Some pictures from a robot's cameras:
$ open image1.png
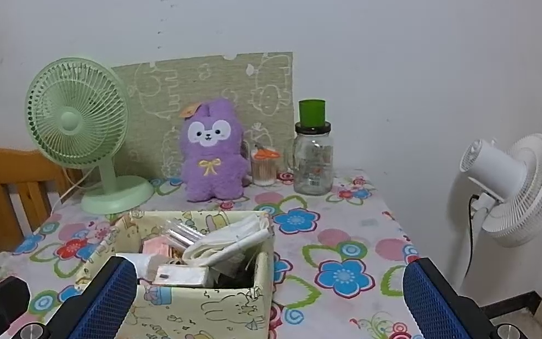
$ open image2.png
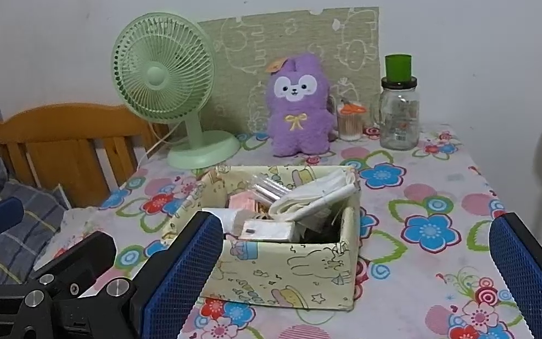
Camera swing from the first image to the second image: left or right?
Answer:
Left.
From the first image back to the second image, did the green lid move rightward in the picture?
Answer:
Yes.
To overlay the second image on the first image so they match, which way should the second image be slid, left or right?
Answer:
Left.
